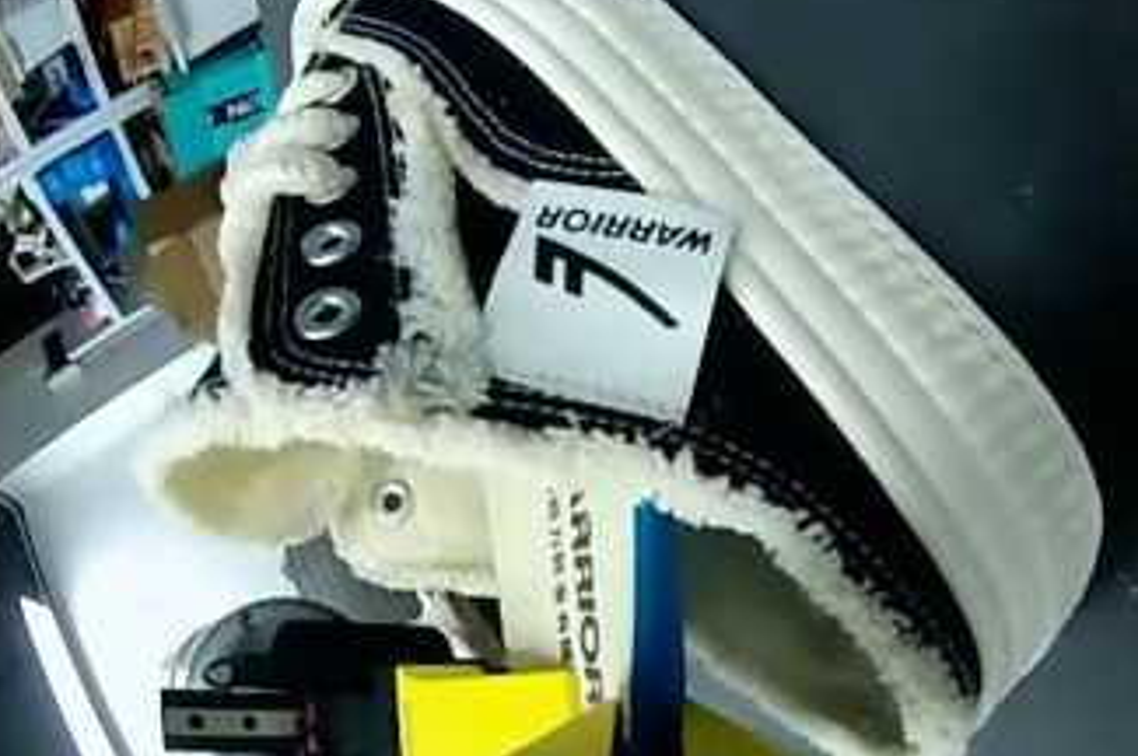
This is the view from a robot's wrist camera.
width of the white tag at x=604, y=288 in scene (cm)	3.4
the white tag at x=604, y=288 observed depth (cm)	11.0
spatial distance the shoe at x=870, y=470 to the white tag at x=604, y=288 (cm)	4.8
